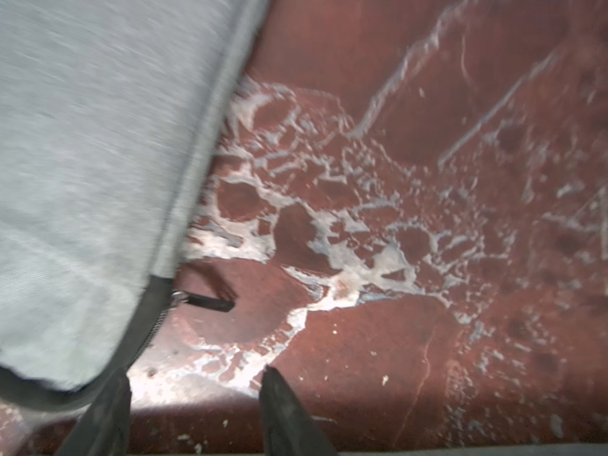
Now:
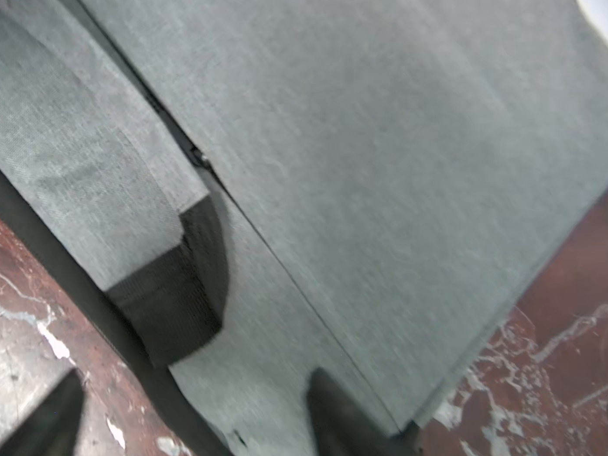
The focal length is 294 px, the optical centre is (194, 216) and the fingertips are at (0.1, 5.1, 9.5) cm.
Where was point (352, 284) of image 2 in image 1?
[12, 180]
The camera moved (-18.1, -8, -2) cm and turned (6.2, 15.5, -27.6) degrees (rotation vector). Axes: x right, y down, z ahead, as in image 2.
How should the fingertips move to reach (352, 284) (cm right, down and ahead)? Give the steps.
Same point in image 1: (12, 180)
Lens distortion: small
Corrected for the turn = (12, 180) rotated by (-6.2, -15.5, 27.6) degrees = (-71, 89)
Disparity in x = -71 − 352 = -423 px
Pixels from centre = -71 − 194 = -265 px
Depth = (focal length × move right − pixels from centre × move ahead) / disparity = (294 × (-18.1) − (-265) × (-2)) / (-423) = (-5321.4 − 530) / (-423) = -5851.4 / (-423) = 13.8 cm
Right of the camera ≈ 7.5 cm
Down from the camera ≈ 3.0 cm
From the fingertips = (right, down, depth) − fingertips = (7.5, 3.0, 13.8) − (0.1, 5.1, 9.5) = (7.4, -2.1, 4.3) cm
Would the fingertips close on that exact spot? no
